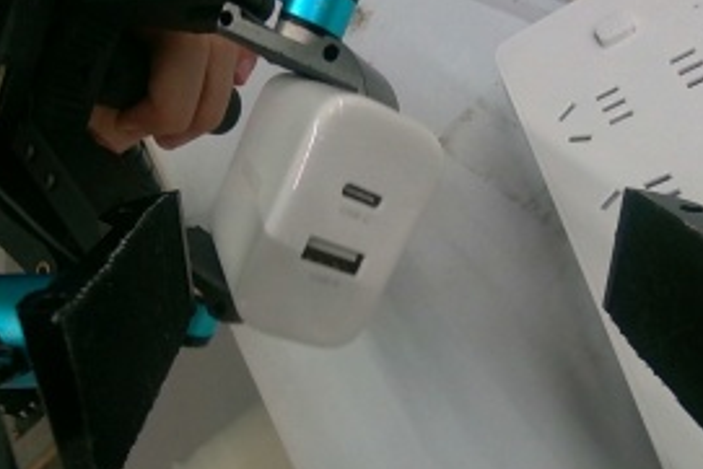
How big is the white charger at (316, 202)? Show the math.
True size ≈ 5.1 cm
Edges: (255, 324), (368, 100)
Apparent size = √((368 − 255)² + (324 − 100)²) = 251 px
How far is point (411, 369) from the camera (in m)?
0.225
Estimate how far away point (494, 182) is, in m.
0.244
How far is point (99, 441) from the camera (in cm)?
7.7
